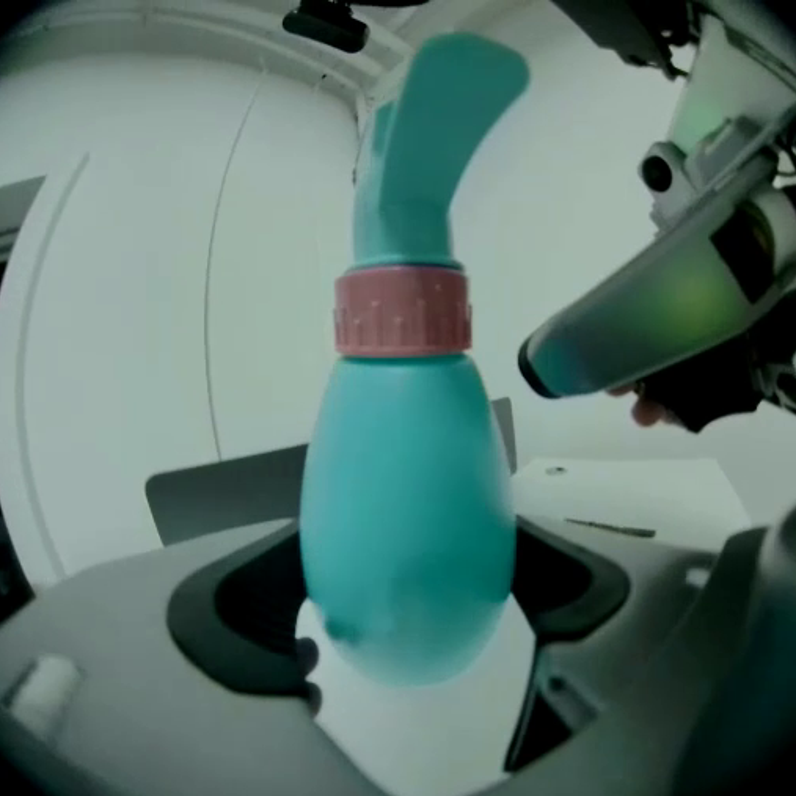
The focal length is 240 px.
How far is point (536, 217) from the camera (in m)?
0.711
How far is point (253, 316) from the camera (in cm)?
50.5
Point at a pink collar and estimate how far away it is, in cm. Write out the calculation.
Location: (401, 310)
Edge pixels: (402, 264), (402, 357)
Span in pixels = 357 − 264 = 93 px
True span ≈ 2.6 cm
Distance from the camera = focal length × true span ÷ span in pixels = 240 × 2.6 ÷ 93 = 6.7 cm
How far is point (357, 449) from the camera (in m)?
0.065
